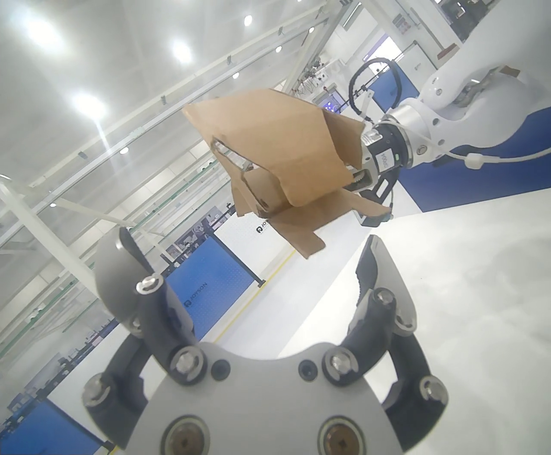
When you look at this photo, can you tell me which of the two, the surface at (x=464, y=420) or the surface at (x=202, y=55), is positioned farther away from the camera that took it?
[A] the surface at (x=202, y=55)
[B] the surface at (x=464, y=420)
A
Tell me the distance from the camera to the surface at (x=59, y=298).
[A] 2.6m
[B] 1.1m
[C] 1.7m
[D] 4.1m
D
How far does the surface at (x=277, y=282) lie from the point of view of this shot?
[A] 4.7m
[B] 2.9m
B
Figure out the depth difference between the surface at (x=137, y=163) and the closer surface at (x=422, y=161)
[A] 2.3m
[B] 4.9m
B
